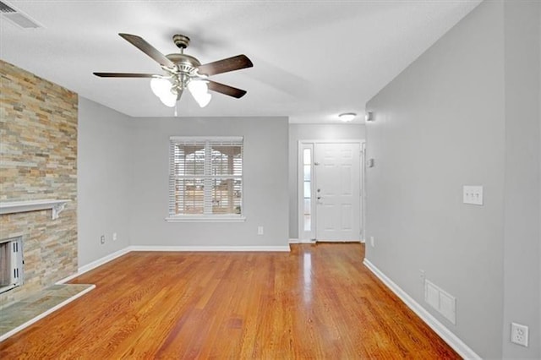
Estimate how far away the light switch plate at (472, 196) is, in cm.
179.9
